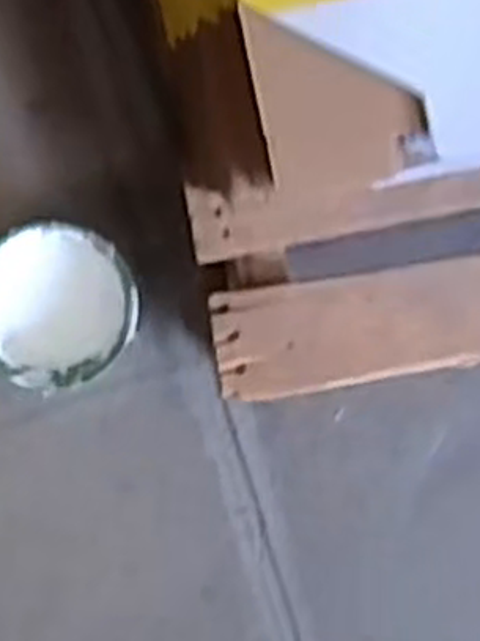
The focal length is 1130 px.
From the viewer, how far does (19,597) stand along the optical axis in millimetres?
995

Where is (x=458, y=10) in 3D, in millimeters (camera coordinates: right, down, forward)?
(131, -185, 670)

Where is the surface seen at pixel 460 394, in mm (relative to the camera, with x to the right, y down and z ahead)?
(196, 64, 1044)

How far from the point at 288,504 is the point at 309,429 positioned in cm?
7.0

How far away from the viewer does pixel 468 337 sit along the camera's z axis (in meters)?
0.928

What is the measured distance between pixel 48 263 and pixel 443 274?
315 mm

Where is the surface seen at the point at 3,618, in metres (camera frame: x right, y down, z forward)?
(-0.203, 0.253, 0.993)

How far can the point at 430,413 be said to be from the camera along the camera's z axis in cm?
104.0

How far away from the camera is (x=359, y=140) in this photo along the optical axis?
88.8cm

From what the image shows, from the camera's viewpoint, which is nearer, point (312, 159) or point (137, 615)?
point (312, 159)

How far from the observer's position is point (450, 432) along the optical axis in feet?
3.444

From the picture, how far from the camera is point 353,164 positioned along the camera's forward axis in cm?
89.3

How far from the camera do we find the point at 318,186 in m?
0.900

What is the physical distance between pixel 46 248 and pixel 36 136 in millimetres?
109

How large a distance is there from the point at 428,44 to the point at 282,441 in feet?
1.468

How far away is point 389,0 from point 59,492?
535mm

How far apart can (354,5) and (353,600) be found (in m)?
0.586

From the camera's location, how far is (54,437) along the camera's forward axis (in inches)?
38.85

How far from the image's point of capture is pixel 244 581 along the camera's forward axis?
40.52 inches
